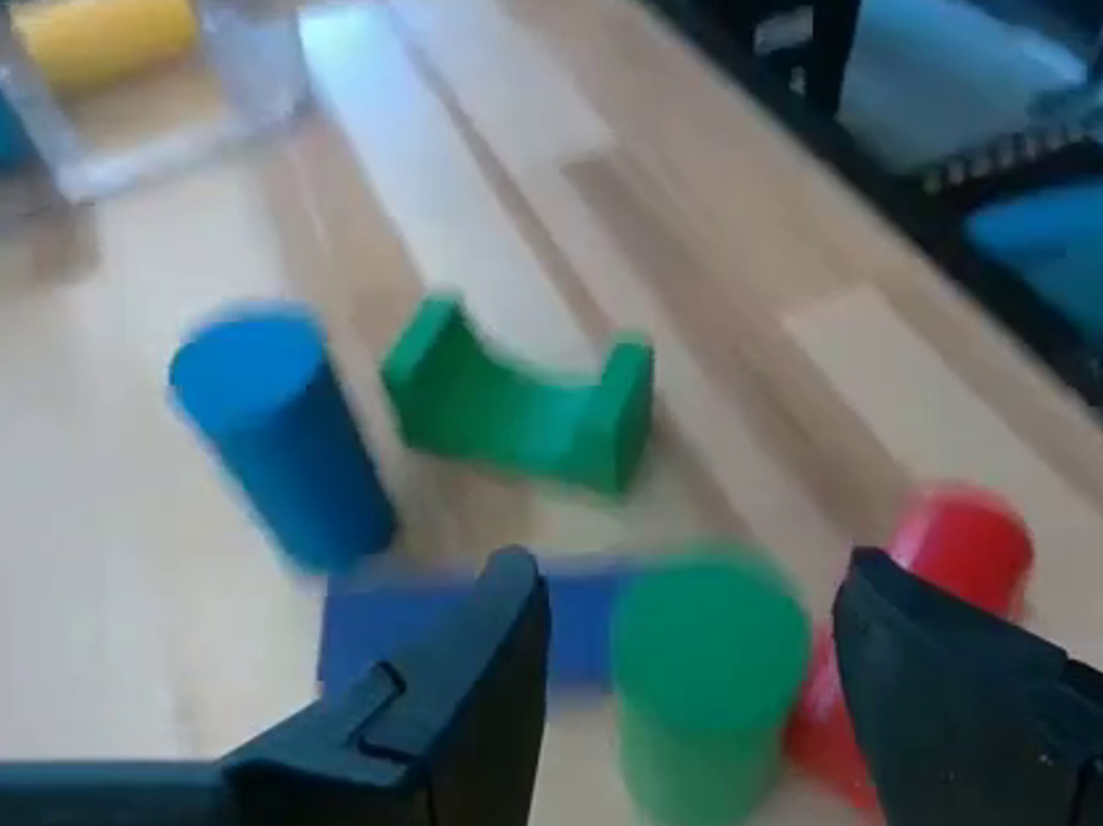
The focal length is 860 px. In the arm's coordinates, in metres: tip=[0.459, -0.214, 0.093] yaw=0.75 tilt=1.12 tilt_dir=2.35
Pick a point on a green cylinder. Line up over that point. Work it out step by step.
Green cylinder: at (695, 676)
Spot straight below the gripper: (687, 663)
Gap right in the picture ≈ 0.001 m
Gap up in the picture ≈ -0.002 m
Picture right, in the arm's axes = (cos(yaw), sin(yaw)) = (cos(0.75), sin(0.75)) = (0.732, 0.682)
Picture up, in the arm's axes = (-sin(yaw), cos(yaw)) = (-0.682, 0.732)
Move = gap right · picture right + gap up · picture up = 0.001 · (0.732, 0.682) + (-0.002) · (-0.682, 0.732) = (0.002, -0.001) m
Target = tip + move = (0.459, -0.214) + (0.002, -0.001) = (0.461, -0.215) m
Length of the move = √(0.002² + (-0.001)²) = 0.002 m
Lined up to begin with (within 0.02 m)? 0.002 < 0.02, so yes
